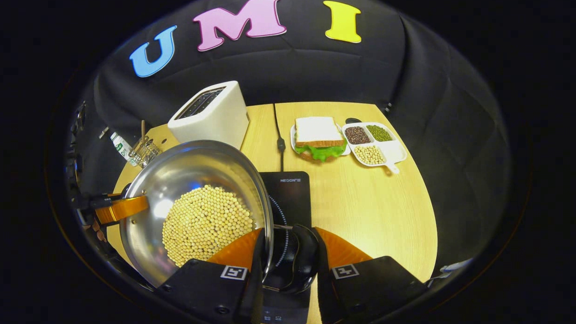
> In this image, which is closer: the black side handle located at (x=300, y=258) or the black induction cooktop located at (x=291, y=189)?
black side handle
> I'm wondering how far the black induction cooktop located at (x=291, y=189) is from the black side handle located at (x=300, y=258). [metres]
0.158
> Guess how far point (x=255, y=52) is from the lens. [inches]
17.6
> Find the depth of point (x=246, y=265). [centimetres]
7.0
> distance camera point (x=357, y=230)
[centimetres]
21.9
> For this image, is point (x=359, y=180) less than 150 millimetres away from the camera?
no
